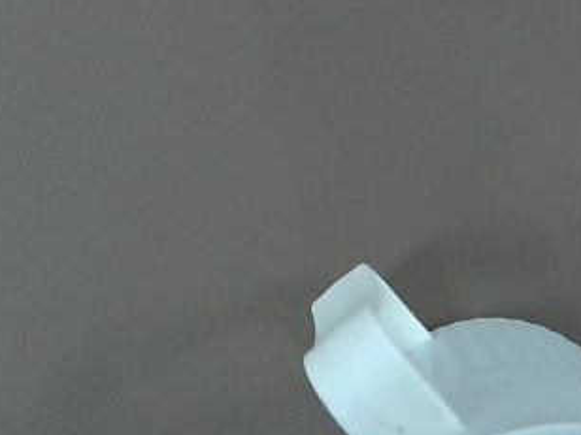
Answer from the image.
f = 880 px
- distance camera the surface at x=397, y=108
Report lengths in m. Tell me briefly.
- It's 0.245m away.
- the depth at the surface at x=334, y=151 in m? Tell me briefly.
- 0.247m or so.
- How far is the surface at x=380, y=49 from where the picture was taken in m? Tell me briefly.
- I'd estimate 0.244m.
- What is the depth value of the surface at x=87, y=38 in m? Tell me briefly.
- The depth is 0.247m.
- Report the depth value at the surface at x=72, y=403. Report lengths in m. Tell me briefly.
- The surface at x=72, y=403 sits about 0.258m away.
